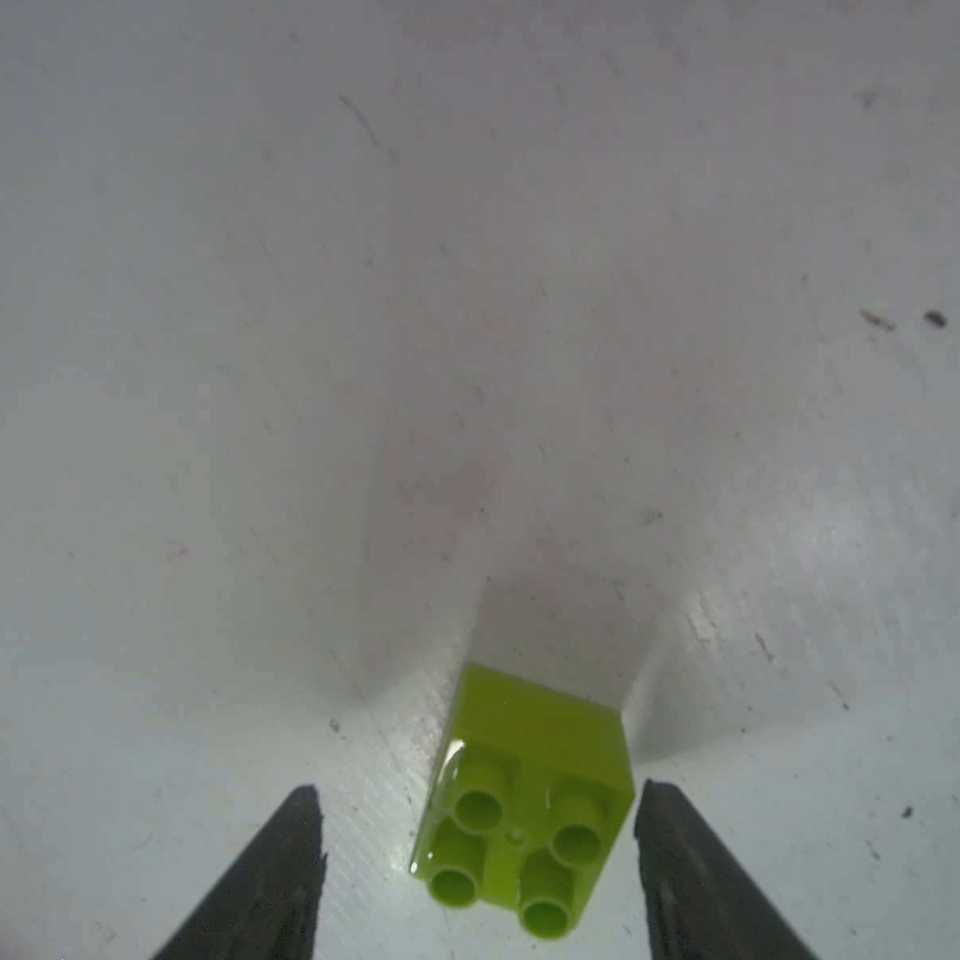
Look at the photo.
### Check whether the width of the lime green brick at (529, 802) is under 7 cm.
Yes

